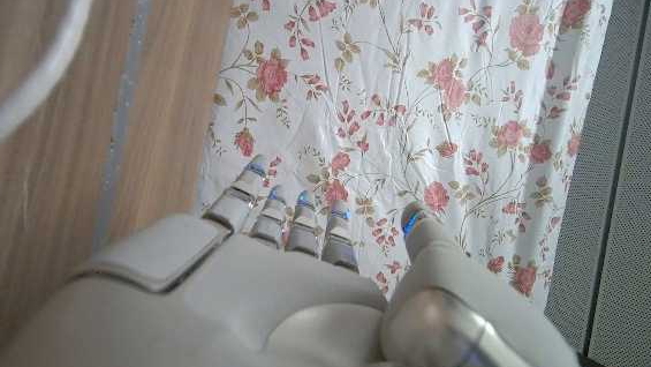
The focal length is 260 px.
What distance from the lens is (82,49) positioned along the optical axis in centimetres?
14.4

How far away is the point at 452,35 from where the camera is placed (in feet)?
1.846

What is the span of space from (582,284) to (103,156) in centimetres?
164.9

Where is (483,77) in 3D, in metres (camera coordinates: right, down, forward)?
(0.344, -0.211, 0.580)

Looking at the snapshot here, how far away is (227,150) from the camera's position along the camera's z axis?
18.54 inches

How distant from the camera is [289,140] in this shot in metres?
0.498

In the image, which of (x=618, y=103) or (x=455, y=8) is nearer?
(x=455, y=8)

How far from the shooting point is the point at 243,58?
0.472 metres

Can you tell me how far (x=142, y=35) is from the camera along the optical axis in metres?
0.200

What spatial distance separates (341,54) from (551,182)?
0.571 metres

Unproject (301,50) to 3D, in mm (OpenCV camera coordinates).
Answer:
(-47, -233, 496)

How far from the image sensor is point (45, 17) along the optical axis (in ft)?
0.392

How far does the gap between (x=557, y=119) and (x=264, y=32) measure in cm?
68.7

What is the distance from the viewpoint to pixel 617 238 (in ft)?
3.596

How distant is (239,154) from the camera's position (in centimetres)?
47.6

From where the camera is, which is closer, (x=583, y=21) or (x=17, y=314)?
(x=17, y=314)

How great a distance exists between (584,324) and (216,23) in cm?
167.4

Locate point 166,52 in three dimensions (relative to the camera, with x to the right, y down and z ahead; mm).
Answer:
(-152, -115, 245)

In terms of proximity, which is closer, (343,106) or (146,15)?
(146,15)

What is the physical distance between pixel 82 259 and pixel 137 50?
0.148m

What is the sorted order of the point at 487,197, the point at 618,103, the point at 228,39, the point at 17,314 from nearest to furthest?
the point at 17,314 → the point at 228,39 → the point at 487,197 → the point at 618,103

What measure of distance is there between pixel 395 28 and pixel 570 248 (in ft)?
4.092

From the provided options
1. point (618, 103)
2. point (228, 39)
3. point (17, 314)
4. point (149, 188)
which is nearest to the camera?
point (17, 314)
